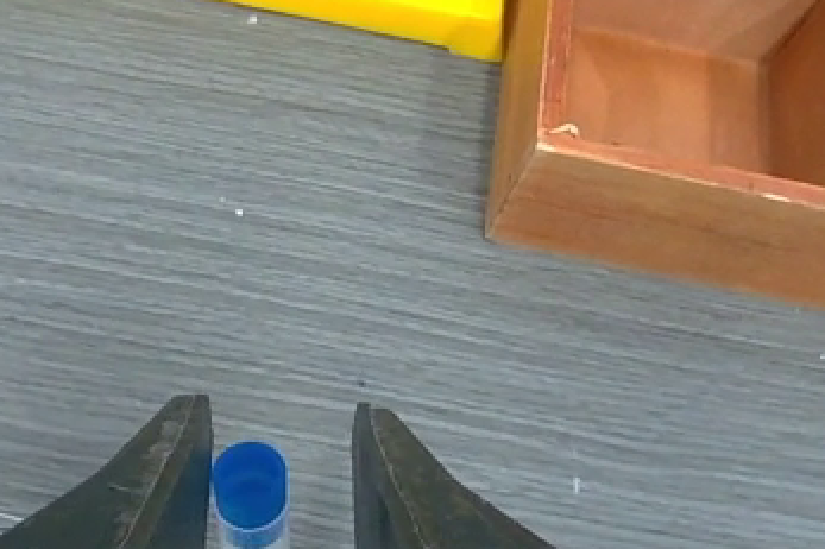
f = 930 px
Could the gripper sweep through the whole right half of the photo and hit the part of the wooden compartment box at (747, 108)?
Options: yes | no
yes
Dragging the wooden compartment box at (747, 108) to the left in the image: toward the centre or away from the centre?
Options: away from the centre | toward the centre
toward the centre
